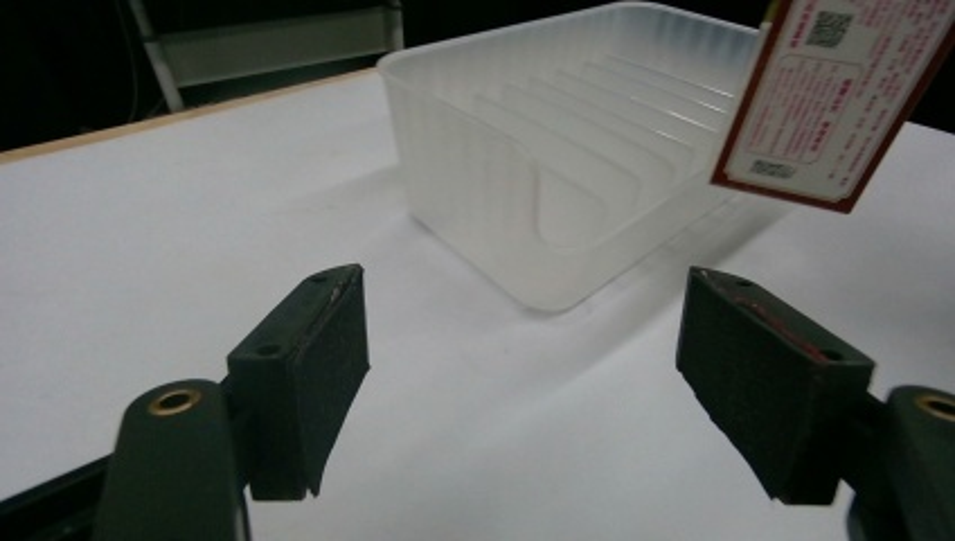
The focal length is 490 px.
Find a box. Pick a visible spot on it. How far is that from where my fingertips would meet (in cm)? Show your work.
Where the fingertips would meet: at (519, 303), depth ≈ 11.4 cm
Box: at (827, 95), depth ≈ 19.6 cm
Ahead = object depth − fingertip depth = 19.6 − 11.4 = 8.2 cm
Right of the fingertips ≈ 13.2 cm
Down from the fingertips ≈ -7.8 cm
Straight-line distance = √(ahead² + right² + down²) = √(8.2² + 13.2² + (-7.8)²) = 17.4 cm
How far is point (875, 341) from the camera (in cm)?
24.7
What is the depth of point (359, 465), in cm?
18.9
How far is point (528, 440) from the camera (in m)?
0.199
